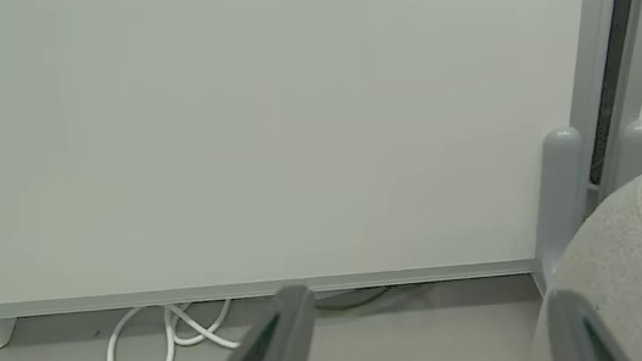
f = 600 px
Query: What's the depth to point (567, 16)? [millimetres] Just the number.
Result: 534
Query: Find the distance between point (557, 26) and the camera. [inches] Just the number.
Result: 21.2
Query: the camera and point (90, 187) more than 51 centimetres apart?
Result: yes
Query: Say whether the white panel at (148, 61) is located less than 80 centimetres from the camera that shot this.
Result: yes
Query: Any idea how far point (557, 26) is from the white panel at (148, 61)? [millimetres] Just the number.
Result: 367
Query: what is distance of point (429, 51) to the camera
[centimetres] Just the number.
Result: 55.9
